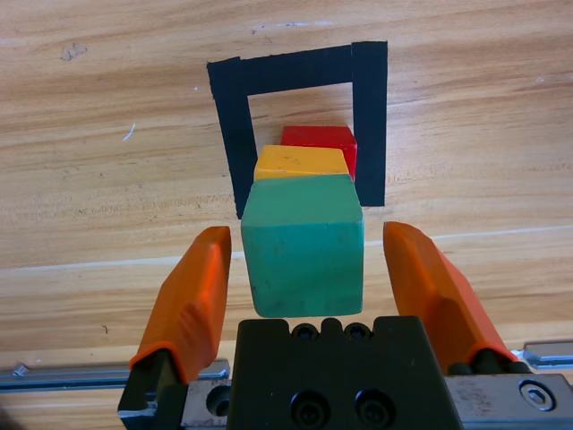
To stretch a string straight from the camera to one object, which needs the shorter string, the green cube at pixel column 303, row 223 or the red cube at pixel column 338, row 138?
The green cube
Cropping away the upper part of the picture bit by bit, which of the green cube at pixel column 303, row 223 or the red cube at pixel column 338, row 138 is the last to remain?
The green cube
